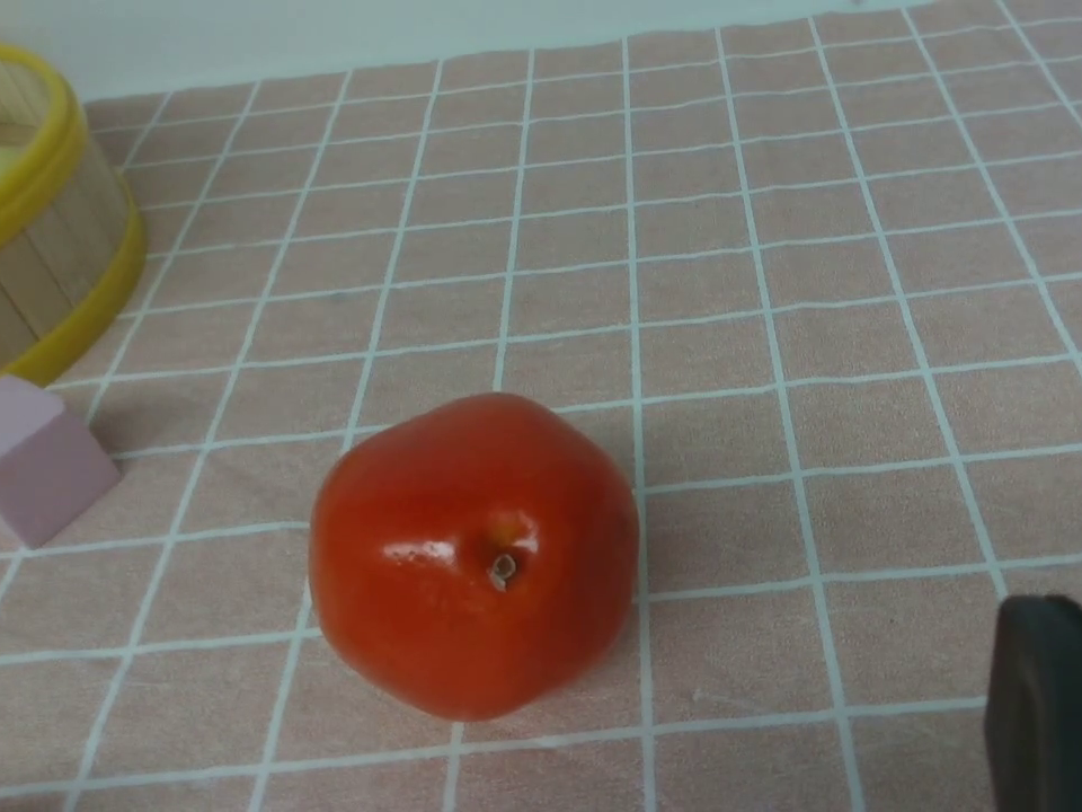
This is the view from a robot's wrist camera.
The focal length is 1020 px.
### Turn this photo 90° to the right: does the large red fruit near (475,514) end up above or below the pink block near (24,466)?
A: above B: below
B: below

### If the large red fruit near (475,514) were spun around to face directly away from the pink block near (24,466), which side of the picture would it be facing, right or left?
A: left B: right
B: right

